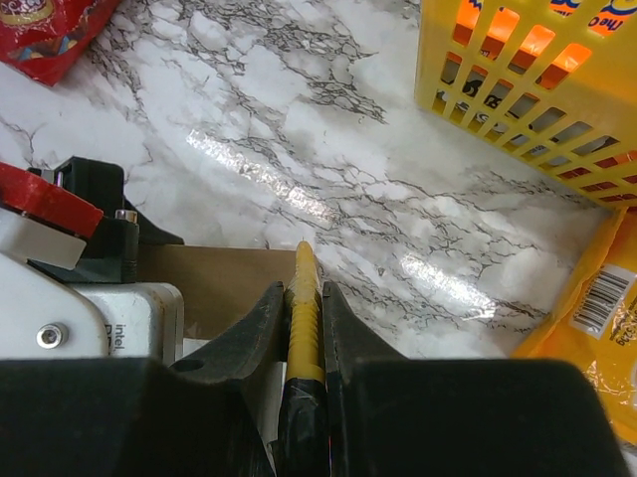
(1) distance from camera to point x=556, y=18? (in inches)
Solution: Around 5.5 inches.
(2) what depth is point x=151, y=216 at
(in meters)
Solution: Around 0.320 meters.
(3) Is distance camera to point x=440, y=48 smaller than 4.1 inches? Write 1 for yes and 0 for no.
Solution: 0
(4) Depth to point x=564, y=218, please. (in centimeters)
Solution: Around 29.7 centimeters.
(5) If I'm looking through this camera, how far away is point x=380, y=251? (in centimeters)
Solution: Around 30.6 centimeters.
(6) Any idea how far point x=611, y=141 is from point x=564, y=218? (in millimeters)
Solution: Around 111 millimeters.
